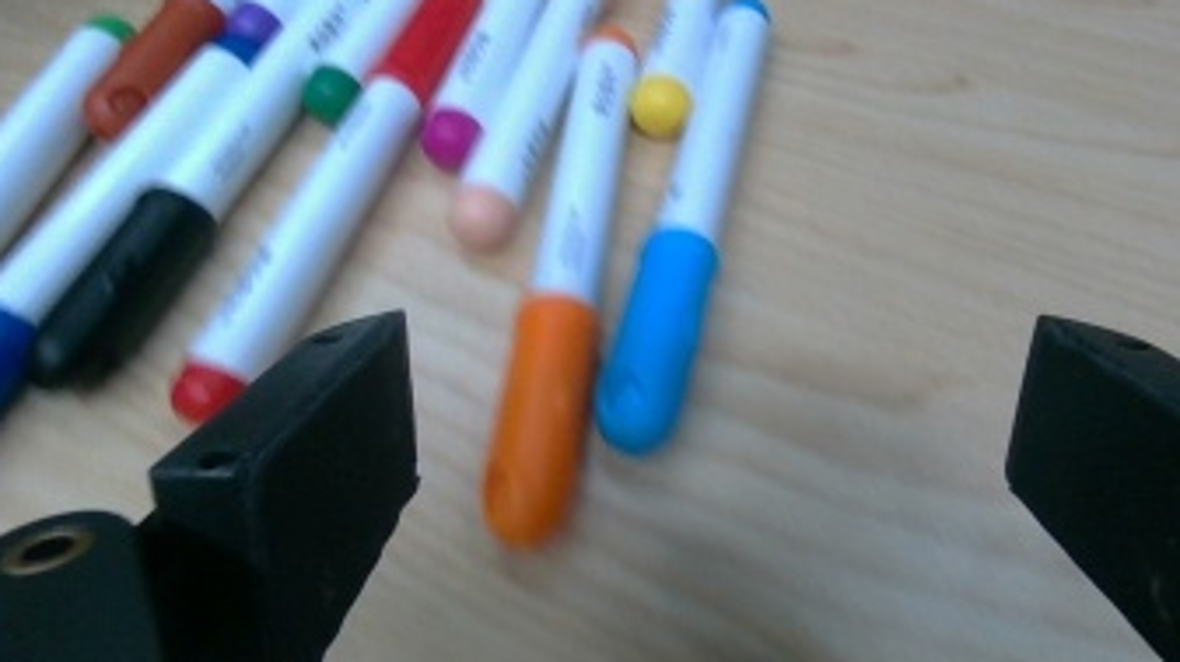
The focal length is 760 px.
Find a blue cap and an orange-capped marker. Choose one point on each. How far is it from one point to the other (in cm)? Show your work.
Blue cap: at (649, 366), depth ~ 14.4 cm
Orange-capped marker: at (537, 453), depth ~ 13.4 cm
Gap across the image ~ 2.5 cm
Depth gap = 14.4 - 13.4 = 1.0 cm
Total distance = sqrt(gap across the image**2 + depth gap**2) = sqrt(2.5**2 + 1.0**2) = 2.7 cm
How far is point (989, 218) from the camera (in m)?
0.185
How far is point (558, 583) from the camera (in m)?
0.138
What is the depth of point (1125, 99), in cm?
20.9
